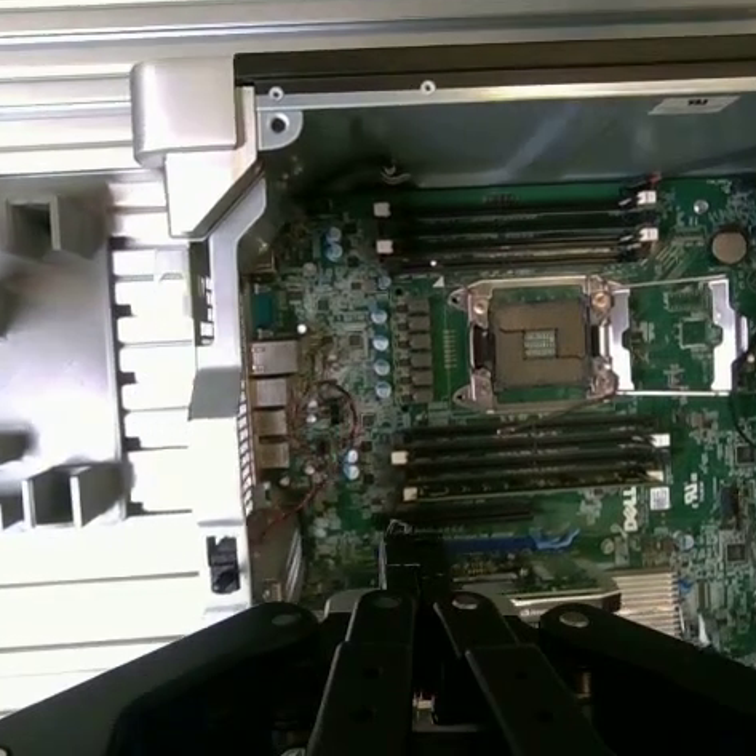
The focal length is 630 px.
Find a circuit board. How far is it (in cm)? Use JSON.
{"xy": [378, 325], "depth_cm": 36.0}
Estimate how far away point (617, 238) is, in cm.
35.9
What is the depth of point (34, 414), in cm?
36.4
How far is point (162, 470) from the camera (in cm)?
37.4
